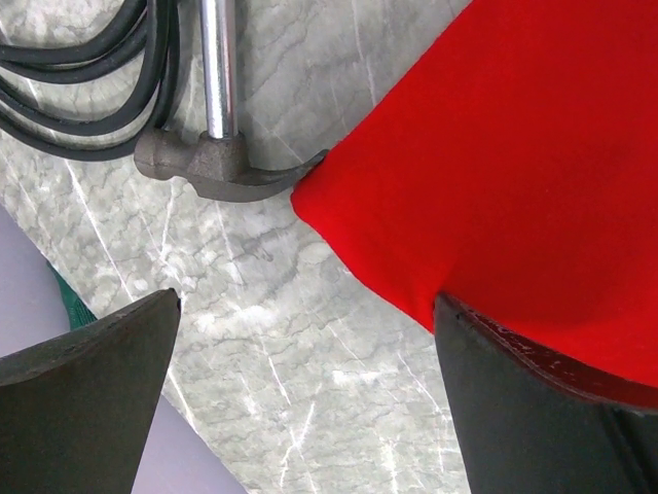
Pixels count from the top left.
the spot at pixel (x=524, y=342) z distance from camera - 101 millimeters
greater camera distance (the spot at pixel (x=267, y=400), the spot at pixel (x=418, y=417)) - The spot at pixel (x=267, y=400)
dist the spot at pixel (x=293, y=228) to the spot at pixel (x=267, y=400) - 108 millimeters
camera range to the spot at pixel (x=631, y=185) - 109 millimeters
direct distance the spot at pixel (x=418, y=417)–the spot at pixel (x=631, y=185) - 123 millimeters
